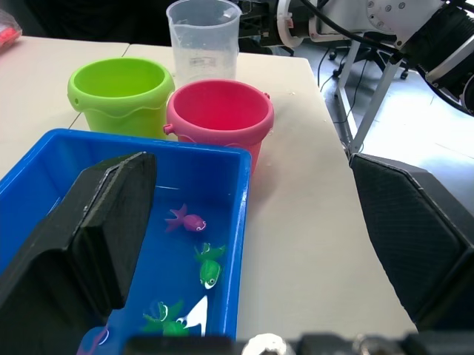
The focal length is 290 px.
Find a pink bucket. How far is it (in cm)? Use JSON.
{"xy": [221, 112], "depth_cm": 35.3}
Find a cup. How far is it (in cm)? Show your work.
Pixel: (198, 55)
Edges: (172, 44), (238, 35)
Apparent size = √((238 - 172)² + (44 - 35)²) = 67 px
Real size ≈ 9.0 cm
Distance = focal length × real size / apparent size = 290 × 9.0 / 67 = 39.0 cm
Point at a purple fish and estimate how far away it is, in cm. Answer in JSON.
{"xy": [193, 222], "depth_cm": 28.0}
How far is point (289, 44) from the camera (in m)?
0.369
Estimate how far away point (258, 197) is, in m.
0.336
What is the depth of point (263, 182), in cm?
35.8
